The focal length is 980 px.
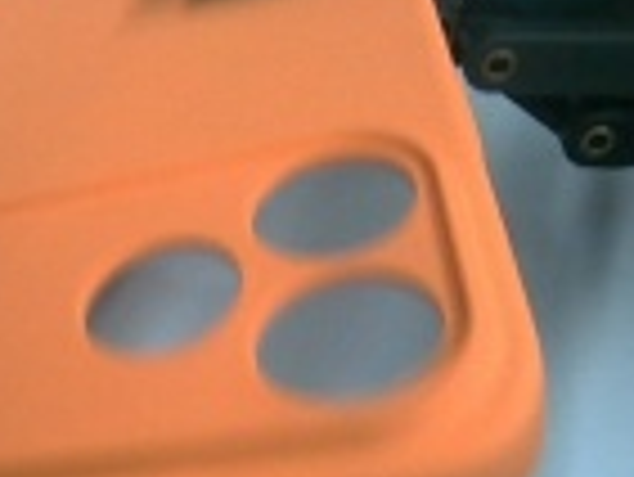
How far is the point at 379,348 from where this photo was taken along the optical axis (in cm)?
22.1

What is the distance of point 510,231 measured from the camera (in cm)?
26.6

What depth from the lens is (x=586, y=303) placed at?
26.0cm

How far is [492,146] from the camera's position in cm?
28.3

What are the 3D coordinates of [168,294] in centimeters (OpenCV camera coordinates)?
(-3.3, 1.2, 21.7)

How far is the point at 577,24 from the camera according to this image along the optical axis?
0.556ft

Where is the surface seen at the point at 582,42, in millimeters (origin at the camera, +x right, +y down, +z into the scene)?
(39, -29, 168)

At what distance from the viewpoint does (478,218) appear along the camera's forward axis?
106 millimetres

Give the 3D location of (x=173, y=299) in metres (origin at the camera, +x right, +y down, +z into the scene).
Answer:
(-0.032, 0.013, 0.217)

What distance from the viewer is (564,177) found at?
286 millimetres

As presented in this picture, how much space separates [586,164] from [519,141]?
0.362 feet

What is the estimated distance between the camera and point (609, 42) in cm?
16.9

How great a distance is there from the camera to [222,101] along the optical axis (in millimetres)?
131
